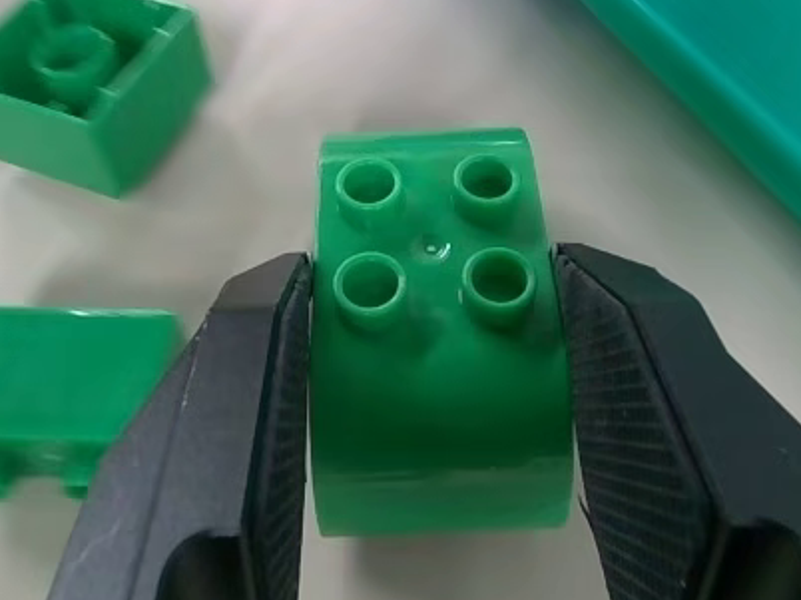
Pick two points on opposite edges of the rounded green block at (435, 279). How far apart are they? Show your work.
Real size ≈ 5.3 cm
Edge pixels: (430, 131), (446, 532)
Apparent size = √((446 - 430)² + (532 - 131)²) = 401 px
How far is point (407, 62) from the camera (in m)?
0.160
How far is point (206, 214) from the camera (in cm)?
13.9
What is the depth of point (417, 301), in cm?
9.5
